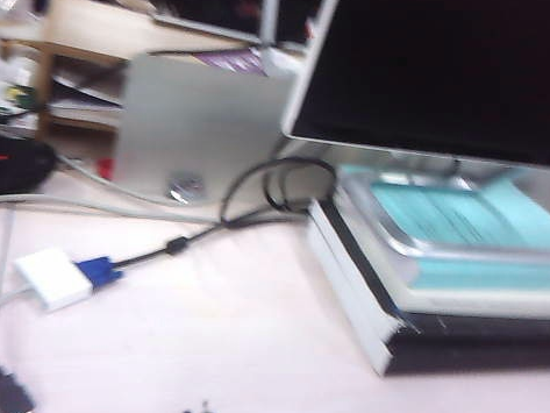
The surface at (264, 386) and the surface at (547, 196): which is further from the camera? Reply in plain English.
Seen from the camera, of the surface at (264, 386) and the surface at (547, 196) the further one is the surface at (547, 196).
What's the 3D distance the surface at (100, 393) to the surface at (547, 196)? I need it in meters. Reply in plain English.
The surface at (100, 393) and the surface at (547, 196) are 0.718 m apart.
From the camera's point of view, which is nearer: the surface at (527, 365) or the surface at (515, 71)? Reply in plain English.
When the surface at (527, 365) and the surface at (515, 71) are compared by distance to the camera, the closer is the surface at (515, 71).
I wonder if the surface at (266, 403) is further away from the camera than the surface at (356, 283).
nope
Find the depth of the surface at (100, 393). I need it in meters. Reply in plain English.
The estimated depth of the surface at (100, 393) from the camera is 0.380 m.
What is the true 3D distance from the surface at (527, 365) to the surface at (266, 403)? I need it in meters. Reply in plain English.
The direct distance between the surface at (527, 365) and the surface at (266, 403) works out to 0.286 m.
